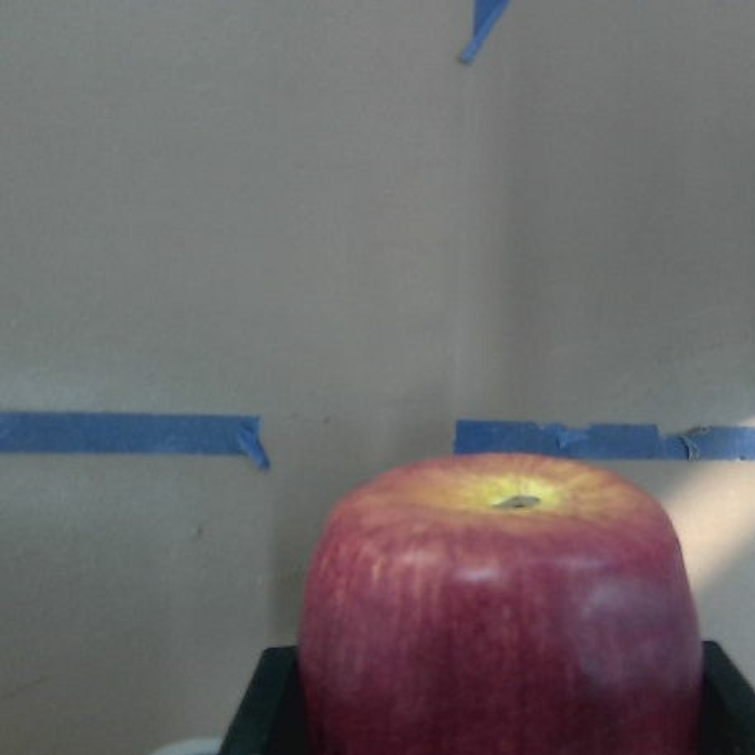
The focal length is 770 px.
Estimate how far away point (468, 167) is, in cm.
20.3
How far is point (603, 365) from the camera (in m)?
0.212
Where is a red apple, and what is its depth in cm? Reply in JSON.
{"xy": [498, 640], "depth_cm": 12.3}
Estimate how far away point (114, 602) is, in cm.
18.7
